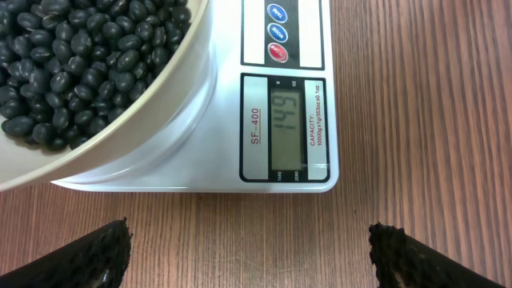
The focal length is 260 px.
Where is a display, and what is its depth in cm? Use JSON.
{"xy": [286, 121], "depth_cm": 16.2}
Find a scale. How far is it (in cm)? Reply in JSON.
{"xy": [248, 141], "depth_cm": 15.6}
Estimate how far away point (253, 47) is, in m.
0.17
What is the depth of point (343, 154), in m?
0.18
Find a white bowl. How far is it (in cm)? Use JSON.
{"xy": [161, 102], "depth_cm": 8.2}
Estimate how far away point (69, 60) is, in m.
0.12
